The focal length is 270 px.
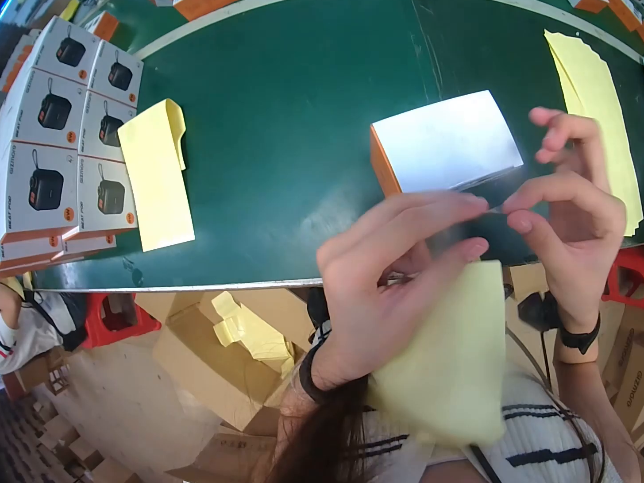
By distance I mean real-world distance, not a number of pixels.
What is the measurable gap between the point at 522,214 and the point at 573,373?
28.3cm

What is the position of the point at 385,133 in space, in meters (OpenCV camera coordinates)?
(0.040, -0.071, 0.164)

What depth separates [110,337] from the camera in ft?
3.135

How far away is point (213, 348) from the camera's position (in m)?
1.119

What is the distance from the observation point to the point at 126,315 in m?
1.359

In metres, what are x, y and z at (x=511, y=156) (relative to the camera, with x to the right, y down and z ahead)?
(0.132, -0.062, 0.151)

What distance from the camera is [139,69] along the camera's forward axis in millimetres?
306

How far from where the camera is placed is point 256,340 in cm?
111.4

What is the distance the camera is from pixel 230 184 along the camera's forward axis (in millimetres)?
305

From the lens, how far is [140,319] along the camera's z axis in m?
1.125

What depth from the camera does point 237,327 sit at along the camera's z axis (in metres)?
1.109

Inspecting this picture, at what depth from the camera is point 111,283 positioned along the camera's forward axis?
0.359 metres

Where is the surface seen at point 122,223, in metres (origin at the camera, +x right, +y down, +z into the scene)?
(-0.281, -0.028, 0.307)
